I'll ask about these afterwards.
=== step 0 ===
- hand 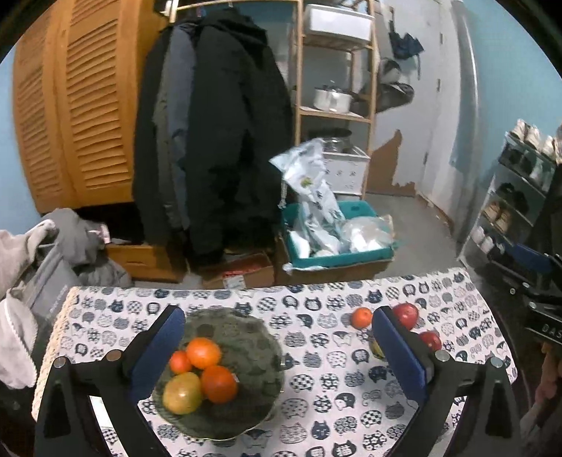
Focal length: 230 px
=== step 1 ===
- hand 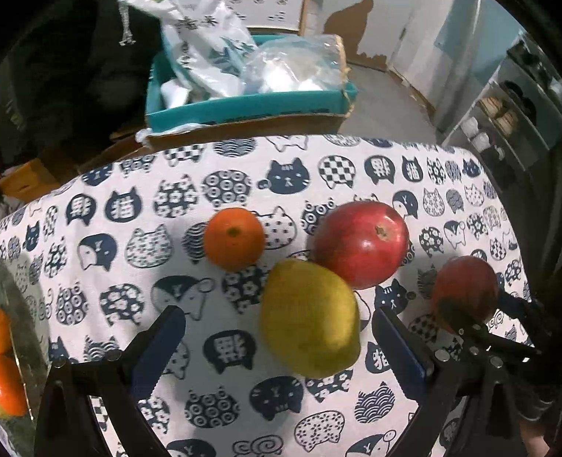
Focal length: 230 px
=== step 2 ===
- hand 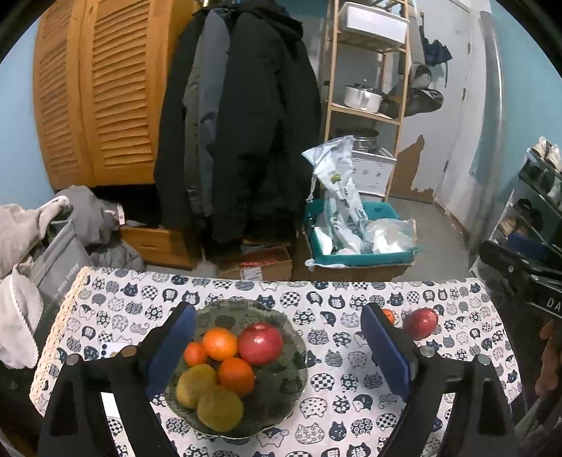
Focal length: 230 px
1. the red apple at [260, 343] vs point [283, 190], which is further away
point [283, 190]
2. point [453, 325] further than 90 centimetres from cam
no
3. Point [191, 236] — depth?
approximately 88.6 centimetres
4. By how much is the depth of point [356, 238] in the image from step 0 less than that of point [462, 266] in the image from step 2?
43.4 centimetres
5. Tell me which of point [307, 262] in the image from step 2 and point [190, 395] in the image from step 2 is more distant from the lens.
point [307, 262] in the image from step 2
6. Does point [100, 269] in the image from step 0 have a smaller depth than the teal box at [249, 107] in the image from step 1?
no
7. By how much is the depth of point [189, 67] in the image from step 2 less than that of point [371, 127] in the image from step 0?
30.1 centimetres
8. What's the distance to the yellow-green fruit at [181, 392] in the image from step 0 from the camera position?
approximately 25.0 centimetres
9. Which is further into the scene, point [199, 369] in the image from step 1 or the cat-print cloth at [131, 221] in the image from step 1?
the cat-print cloth at [131, 221] in the image from step 1
